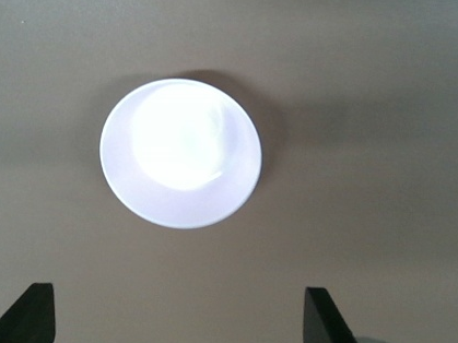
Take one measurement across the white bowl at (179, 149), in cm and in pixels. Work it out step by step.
Physical span ≈ 12.0 cm
Edges: (101, 153), (260, 153)
Span in the image = 260 − 101 = 159 px
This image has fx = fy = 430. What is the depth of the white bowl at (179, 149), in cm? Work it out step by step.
Depth = focal length × physical span ÷ span in the image = 430 × 12.0 ÷ 159 = 32.5 cm
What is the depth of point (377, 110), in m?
0.334
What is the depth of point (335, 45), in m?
0.319
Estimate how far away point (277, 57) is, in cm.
32.5
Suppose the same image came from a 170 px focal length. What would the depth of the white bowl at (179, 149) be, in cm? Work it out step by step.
Depth = focal length × physical span ÷ span in the image = 170 × 12.0 ÷ 159 = 12.8 cm
